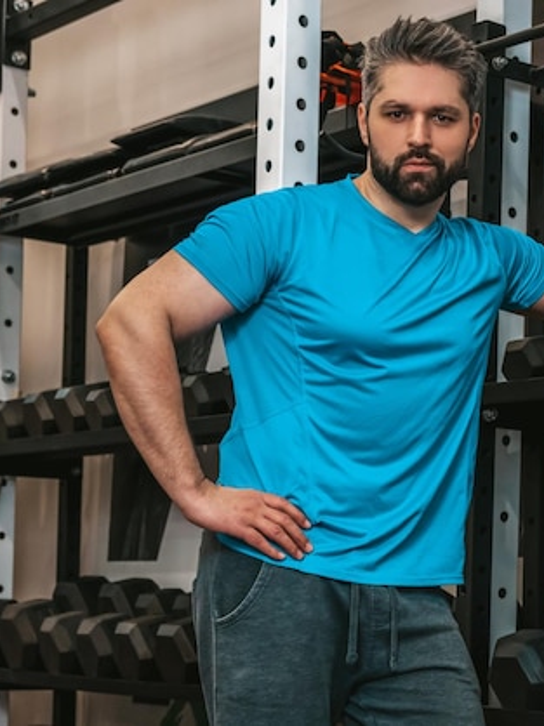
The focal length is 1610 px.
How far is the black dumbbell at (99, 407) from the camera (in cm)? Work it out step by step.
Opposite edges: (94, 387), (105, 428)
True size ≈ 8.7 cm
Size in the image = √((105 − 94)² + (428 − 387)²) = 42 px
Distance = focal length × true size ÷ size in the image = 1610 × 8.7 ÷ 42 = 333.5 cm
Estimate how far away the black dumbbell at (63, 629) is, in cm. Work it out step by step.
Opposite edges: (81, 577), (54, 674)
True size ≈ 21.1 cm
Size in the image = √((81 − 54)² + (674 − 577)²) = 101 px
Distance = focal length × true size ÷ size in the image = 1610 × 21.1 ÷ 101 = 336.3 cm
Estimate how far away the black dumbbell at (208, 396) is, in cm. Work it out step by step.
Opposite edges: (183, 396), (232, 390)
True size ≈ 9.5 cm
Size in the image = √((232 − 183)² + (396 − 390)²) = 49 px
Distance = focal length × true size ÷ size in the image = 1610 × 9.5 ÷ 49 = 312.1 cm
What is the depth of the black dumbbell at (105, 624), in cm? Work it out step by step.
Opposite edges: (129, 579), (87, 676)
True size ≈ 21.6 cm
Size in the image = √((129 − 87)² + (676 − 579)²) = 106 px
Distance = focal length × true size ÷ size in the image = 1610 × 21.6 ÷ 106 = 328.1 cm
